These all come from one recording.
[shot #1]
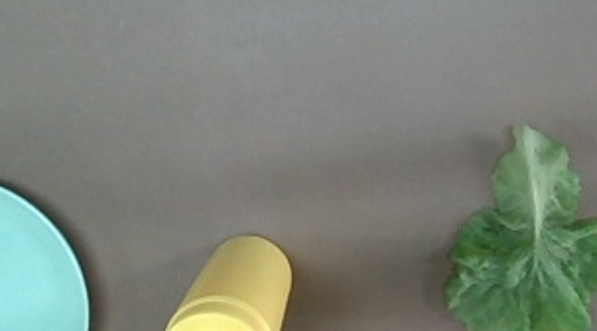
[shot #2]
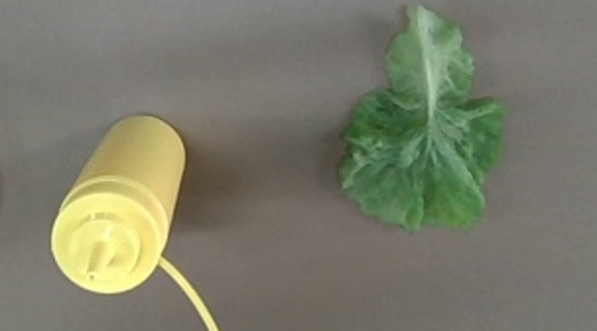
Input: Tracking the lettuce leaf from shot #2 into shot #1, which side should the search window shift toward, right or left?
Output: right
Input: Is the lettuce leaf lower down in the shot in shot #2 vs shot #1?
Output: no
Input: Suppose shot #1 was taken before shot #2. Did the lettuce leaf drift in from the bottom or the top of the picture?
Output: the bottom
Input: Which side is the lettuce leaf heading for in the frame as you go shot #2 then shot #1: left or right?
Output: right
